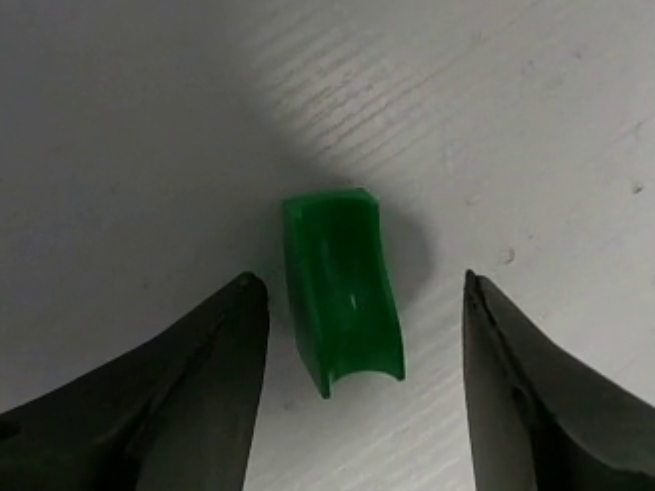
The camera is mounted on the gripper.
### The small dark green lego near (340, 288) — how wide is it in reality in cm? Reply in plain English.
1.9 cm wide.

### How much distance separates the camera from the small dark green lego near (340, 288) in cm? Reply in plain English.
Around 14.2 cm.

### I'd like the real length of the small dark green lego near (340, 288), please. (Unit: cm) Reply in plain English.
Estimated 3.4 cm.

